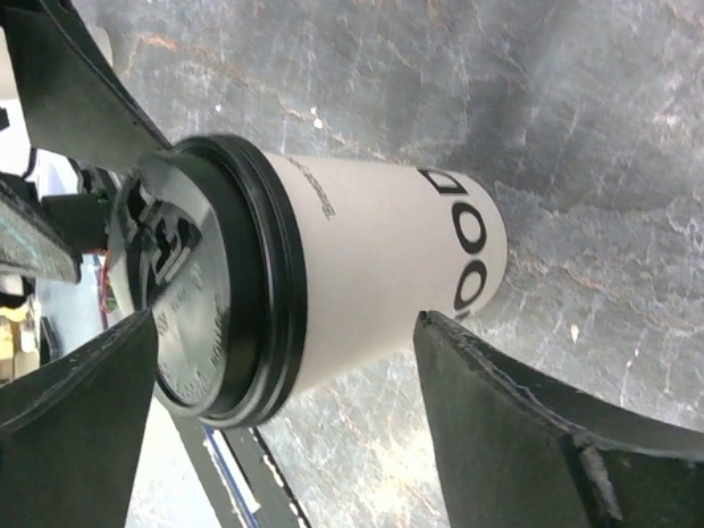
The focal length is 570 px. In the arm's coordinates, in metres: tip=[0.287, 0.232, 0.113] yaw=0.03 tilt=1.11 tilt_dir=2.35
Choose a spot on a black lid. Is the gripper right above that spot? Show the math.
Black lid: at (205, 249)
Where the gripper would land: (284, 322)
Offset right in the picture ≈ -0.010 m
Offset up in the picture ≈ 0.019 m
Picture right, in the arm's axes = (cos(yaw), sin(yaw)) = (cos(0.03), sin(0.03)) = (1.000, 0.030)
Picture up, in the arm's axes = (-sin(yaw), cos(yaw)) = (-0.030, 1.000)
Move = offset right * picture right + offset up * picture up = -0.010 * (1.000, 0.030) + 0.019 * (-0.030, 1.000) = (-0.011, 0.019) m
Goal = tip + move = (0.287, 0.232) + (-0.011, 0.019) = (0.276, 0.251) m
Distance to move = sqrt((-0.011)^2 + 0.019^2) = 0.022 m
Lined up (within 0.02 m)? 0.022 >= 0.02, so no
